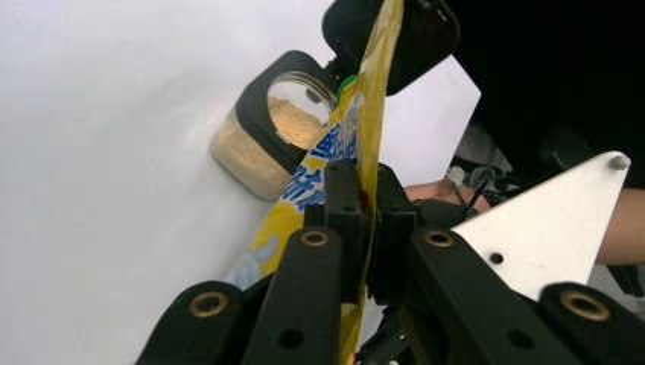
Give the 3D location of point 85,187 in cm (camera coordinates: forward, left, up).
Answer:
(21.1, 15.3, -0.3)

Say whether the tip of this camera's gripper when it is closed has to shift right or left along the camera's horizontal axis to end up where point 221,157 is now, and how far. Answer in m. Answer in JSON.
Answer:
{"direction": "left", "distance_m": 0.086}

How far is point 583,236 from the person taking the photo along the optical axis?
13.8 centimetres

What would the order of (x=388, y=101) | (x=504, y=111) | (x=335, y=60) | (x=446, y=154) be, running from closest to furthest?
(x=335, y=60)
(x=388, y=101)
(x=446, y=154)
(x=504, y=111)

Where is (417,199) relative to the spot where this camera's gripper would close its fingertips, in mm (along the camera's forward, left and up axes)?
(79, -45, -8)

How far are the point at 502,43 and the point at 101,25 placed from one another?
1240 mm

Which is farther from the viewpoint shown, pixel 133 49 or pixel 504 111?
pixel 504 111

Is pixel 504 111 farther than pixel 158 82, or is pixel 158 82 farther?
pixel 504 111

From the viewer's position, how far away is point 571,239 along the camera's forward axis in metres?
0.137

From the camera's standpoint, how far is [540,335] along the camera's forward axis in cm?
4.8

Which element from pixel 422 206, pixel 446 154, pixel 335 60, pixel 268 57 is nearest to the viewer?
pixel 422 206

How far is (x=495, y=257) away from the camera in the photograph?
13.8 cm

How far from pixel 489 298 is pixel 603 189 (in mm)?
130

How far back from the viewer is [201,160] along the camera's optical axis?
0.838 ft

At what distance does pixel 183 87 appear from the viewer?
0.262m

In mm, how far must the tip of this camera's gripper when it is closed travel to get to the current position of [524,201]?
82

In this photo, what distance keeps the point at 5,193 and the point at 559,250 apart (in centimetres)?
28.8

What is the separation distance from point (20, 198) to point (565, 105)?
144.9 cm

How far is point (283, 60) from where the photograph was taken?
21.8 cm

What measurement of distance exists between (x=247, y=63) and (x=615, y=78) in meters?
1.223

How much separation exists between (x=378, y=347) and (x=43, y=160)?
23.1cm

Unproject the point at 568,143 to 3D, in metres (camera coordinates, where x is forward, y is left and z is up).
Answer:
(0.397, -0.298, 0.047)

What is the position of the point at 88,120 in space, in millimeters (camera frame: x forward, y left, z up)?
(221, 158, 42)

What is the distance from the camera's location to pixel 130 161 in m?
0.229

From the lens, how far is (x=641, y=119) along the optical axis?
102.3 cm

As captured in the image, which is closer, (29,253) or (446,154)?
(29,253)

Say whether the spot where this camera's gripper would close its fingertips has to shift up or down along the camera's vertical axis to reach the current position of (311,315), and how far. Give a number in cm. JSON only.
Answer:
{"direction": "down", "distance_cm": 1.9}
